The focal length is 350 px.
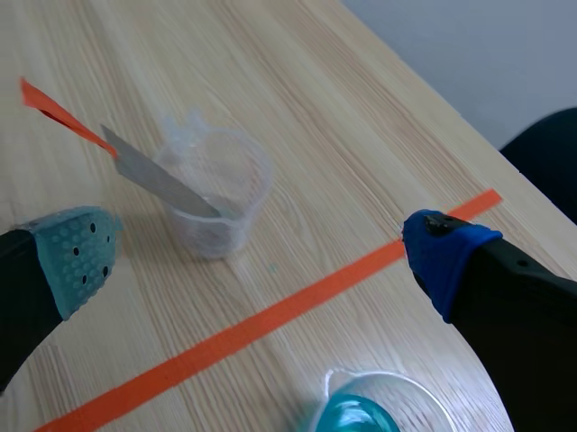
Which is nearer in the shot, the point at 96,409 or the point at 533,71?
the point at 96,409

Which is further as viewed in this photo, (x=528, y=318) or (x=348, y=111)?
(x=348, y=111)

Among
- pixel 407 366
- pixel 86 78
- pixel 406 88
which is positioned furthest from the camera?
pixel 406 88

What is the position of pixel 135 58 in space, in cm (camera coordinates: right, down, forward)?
(-20.4, -20.0, 45.1)

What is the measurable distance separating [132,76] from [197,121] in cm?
10.7

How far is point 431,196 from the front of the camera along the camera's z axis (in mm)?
423

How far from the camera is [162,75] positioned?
44.5 cm

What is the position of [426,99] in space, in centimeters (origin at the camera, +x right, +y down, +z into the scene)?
(19.7, -17.0, 51.9)

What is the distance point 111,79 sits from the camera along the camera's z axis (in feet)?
1.39

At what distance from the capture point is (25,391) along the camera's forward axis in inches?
9.82

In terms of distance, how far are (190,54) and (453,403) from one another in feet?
1.65

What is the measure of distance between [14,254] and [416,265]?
103 mm

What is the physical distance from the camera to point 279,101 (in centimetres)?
45.9

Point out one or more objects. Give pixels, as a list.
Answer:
- clear beaker [212,193]

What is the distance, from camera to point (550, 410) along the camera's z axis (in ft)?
0.22

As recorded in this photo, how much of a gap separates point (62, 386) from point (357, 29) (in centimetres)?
61.0

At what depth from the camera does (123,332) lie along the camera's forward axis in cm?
28.2

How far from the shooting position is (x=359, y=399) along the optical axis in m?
0.26
